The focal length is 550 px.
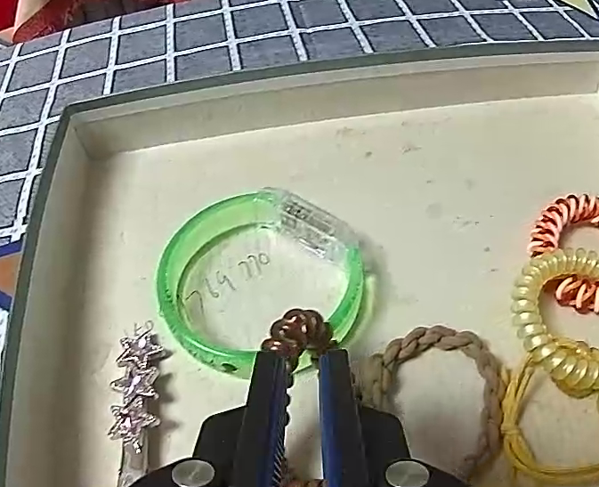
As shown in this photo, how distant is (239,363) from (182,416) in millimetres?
28

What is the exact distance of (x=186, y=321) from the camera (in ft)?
0.618

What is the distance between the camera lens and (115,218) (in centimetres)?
23.6

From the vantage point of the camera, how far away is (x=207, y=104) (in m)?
0.253

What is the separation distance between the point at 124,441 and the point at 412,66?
0.679 feet

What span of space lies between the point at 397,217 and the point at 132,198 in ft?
0.391

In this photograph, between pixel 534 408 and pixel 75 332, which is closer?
pixel 534 408

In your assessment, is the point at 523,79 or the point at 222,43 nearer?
the point at 523,79

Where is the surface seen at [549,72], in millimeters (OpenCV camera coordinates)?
(135, -91, 264)

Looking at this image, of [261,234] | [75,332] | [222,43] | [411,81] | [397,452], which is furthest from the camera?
[222,43]

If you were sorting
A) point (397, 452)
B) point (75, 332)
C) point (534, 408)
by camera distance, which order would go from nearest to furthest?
1. point (397, 452)
2. point (534, 408)
3. point (75, 332)

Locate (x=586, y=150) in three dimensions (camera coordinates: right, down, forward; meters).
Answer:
(0.144, -0.046, 0.247)

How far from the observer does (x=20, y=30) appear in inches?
28.87

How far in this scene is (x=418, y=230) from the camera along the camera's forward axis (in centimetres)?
22.0

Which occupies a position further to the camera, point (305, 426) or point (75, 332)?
point (75, 332)

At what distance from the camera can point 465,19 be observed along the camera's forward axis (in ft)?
1.097

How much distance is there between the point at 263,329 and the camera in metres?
0.196

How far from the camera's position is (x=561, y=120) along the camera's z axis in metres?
0.262

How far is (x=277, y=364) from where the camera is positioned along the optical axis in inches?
4.51

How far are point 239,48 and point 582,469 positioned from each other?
29.0 cm

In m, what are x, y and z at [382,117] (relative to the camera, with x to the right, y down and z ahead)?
(0.041, -0.062, 0.267)

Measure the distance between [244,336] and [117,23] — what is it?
273 millimetres
